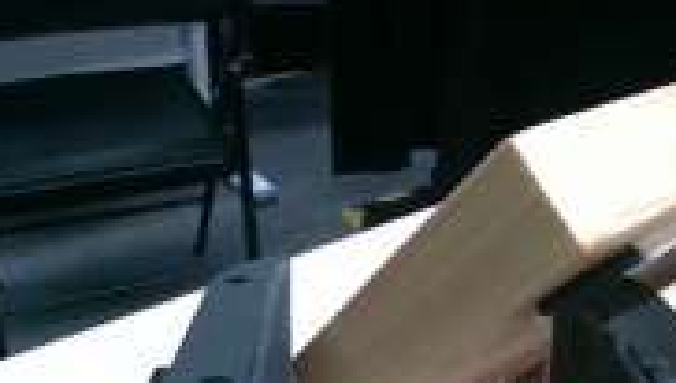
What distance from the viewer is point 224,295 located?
95 millimetres

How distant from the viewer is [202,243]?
1.757m

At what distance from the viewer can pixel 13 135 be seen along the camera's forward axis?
127.3 centimetres

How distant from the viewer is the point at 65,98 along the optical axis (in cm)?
141.1

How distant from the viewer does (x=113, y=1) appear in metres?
1.161

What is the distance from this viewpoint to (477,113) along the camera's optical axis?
154.1 cm

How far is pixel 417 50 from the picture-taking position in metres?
1.557

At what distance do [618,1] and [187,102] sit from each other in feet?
2.347

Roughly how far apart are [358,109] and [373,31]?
0.507 ft

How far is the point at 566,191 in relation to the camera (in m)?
0.075

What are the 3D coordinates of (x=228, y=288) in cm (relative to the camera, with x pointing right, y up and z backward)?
(-1.3, -1.2, -9.7)

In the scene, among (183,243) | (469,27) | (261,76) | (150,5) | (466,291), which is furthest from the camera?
(261,76)

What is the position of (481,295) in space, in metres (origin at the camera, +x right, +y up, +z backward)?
(0.015, -0.011, -0.084)

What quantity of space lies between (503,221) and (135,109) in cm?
135.0

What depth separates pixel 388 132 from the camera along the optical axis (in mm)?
1628

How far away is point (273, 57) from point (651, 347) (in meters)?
2.699

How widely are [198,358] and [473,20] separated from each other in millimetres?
1426

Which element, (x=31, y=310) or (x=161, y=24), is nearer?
(x=161, y=24)

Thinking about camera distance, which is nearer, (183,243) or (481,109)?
(481,109)

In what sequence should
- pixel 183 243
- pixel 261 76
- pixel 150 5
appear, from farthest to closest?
1. pixel 261 76
2. pixel 183 243
3. pixel 150 5

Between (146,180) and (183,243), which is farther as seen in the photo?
(183,243)

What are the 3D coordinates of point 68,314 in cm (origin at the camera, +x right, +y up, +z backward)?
(-52.8, -24.2, -157.6)

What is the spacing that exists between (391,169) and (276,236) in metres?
0.333
